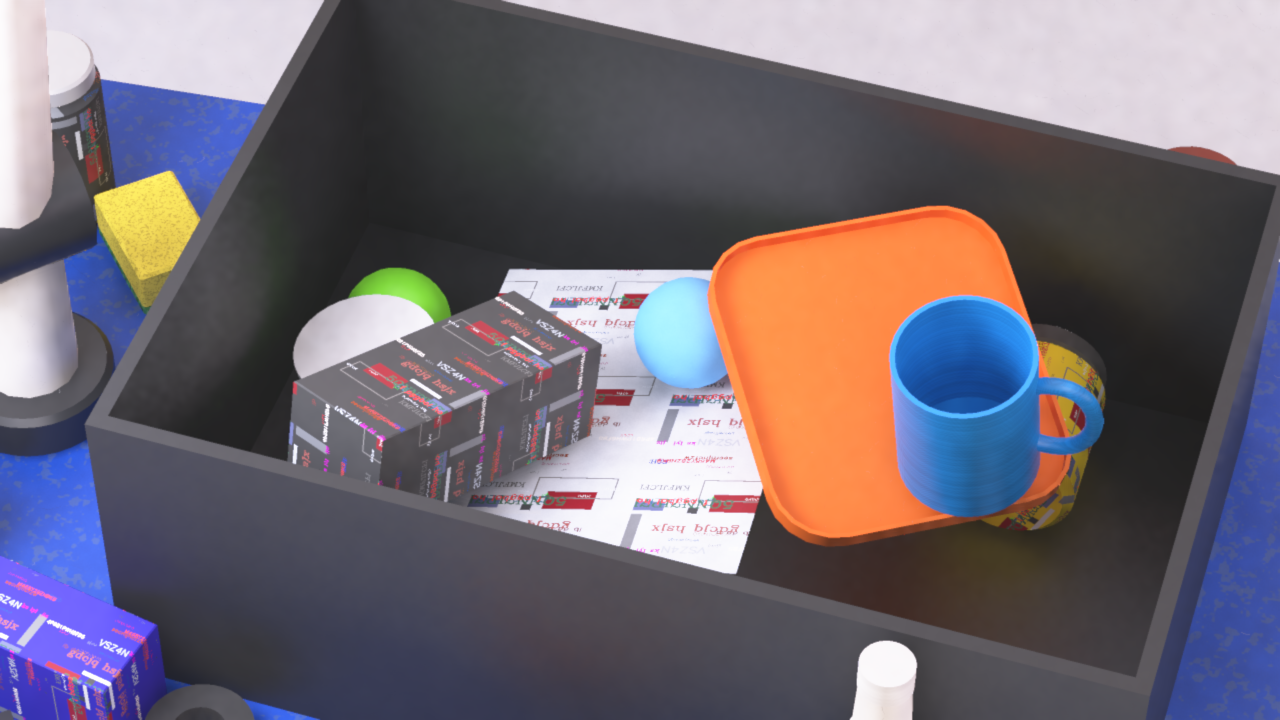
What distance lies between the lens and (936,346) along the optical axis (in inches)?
81.56

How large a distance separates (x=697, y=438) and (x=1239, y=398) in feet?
1.040

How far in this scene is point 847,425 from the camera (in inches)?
83.23

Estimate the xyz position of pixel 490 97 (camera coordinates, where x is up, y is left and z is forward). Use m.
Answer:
(0.166, 0.094, 2.286)

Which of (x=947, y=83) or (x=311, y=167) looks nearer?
(x=311, y=167)

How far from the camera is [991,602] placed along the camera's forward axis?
2197mm

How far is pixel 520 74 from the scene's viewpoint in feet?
7.424

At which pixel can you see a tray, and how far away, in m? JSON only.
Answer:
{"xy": [832, 362], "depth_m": 2.133}

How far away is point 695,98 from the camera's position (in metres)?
2.230

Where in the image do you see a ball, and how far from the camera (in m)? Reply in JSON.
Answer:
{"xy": [679, 335], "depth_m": 2.139}

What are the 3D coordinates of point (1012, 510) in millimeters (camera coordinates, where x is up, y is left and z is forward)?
(-87, -216, 2099)

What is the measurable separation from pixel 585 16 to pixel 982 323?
1603mm

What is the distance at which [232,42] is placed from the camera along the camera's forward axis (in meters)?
3.576

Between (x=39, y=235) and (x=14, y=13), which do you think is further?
(x=39, y=235)

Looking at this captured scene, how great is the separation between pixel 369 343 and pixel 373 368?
0.170 m

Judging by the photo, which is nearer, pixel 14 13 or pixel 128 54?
pixel 14 13

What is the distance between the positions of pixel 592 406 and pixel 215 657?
0.266m

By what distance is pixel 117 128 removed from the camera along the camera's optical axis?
2.471 m

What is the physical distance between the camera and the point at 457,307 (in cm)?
235.7
